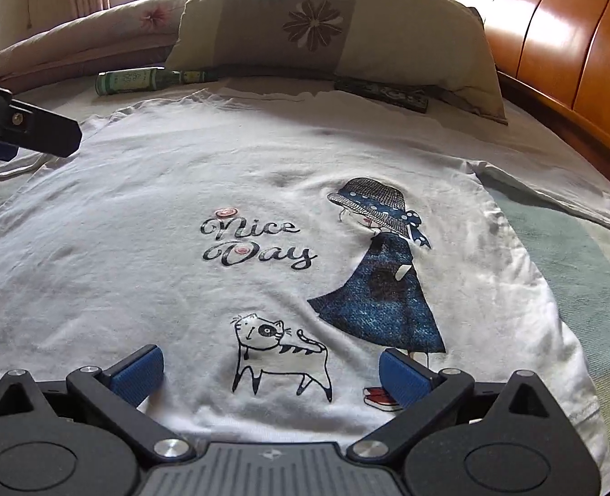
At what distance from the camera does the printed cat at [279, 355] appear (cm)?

~15.0 cm

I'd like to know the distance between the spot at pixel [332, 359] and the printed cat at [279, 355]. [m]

~0.025 m

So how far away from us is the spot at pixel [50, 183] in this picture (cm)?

~26.4 cm

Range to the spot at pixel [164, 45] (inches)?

~28.9 in

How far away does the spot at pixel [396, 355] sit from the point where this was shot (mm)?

~129 mm

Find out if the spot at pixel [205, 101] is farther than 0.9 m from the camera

no

